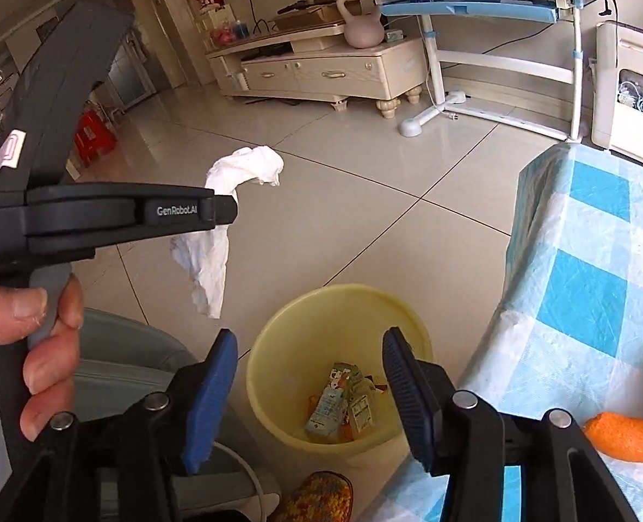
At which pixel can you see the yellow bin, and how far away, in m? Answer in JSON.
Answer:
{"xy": [338, 325], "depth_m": 0.472}

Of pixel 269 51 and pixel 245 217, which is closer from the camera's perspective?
pixel 245 217

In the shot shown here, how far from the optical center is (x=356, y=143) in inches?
47.76

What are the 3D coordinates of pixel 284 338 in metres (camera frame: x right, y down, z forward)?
(-0.049, 0.104, 0.437)

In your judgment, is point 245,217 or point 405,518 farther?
point 245,217

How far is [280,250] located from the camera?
909 millimetres

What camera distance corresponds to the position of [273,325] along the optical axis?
1.373 feet

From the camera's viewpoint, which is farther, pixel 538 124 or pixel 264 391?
pixel 538 124

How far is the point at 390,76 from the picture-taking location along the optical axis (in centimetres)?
114.8

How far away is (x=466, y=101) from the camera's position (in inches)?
48.80

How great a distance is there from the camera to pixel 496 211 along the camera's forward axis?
786 millimetres

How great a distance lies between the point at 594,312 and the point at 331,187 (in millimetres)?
965

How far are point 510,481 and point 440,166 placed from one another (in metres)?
1.01

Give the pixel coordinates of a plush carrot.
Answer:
[637, 436]

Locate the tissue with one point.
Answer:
(220, 232)

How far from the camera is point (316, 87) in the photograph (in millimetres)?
1456

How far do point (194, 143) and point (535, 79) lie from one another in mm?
1810

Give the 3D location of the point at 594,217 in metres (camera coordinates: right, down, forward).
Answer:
(0.192, -0.029, 0.175)

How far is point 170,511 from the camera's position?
43mm

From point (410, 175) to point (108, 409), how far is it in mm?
965
